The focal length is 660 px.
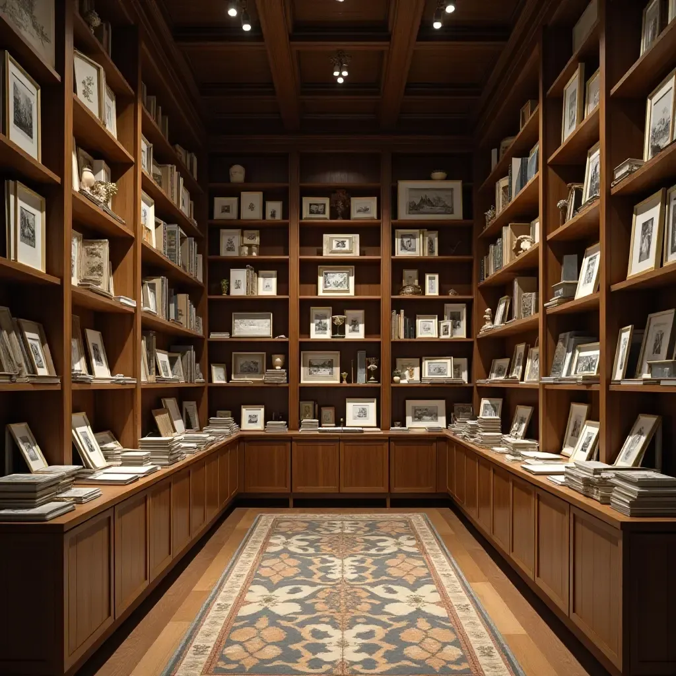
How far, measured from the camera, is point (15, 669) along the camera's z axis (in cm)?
246

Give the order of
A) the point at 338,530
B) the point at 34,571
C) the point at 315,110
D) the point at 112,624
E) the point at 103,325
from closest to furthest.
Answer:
the point at 34,571 → the point at 112,624 → the point at 103,325 → the point at 338,530 → the point at 315,110

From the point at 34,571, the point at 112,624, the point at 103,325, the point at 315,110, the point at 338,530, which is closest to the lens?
the point at 34,571

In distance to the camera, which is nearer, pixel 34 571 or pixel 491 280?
pixel 34 571

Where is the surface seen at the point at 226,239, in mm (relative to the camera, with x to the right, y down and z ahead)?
(-1186, -1045, 7008)

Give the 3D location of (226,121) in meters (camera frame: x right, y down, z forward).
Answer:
(-1.18, -2.29, 6.93)

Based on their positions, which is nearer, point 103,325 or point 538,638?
point 538,638

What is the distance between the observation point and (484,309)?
6844 millimetres

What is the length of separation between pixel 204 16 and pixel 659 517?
14.8ft

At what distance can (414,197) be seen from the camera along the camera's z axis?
23.0 ft

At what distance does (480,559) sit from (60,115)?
3.98 m

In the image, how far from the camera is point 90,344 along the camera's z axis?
4.01 metres

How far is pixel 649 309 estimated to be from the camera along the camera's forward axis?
346 centimetres

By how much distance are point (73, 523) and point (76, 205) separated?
180 cm

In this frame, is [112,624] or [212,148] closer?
[112,624]

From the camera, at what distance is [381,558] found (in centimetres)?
479

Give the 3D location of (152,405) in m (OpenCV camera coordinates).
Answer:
(-1.54, 0.56, 5.48)

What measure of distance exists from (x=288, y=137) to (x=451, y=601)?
195 inches

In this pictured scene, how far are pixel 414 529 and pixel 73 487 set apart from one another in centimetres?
335

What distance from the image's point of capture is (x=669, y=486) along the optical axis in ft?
8.53

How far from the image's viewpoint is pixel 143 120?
4.64 meters

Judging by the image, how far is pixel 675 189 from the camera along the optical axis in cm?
301

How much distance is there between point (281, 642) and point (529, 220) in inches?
165
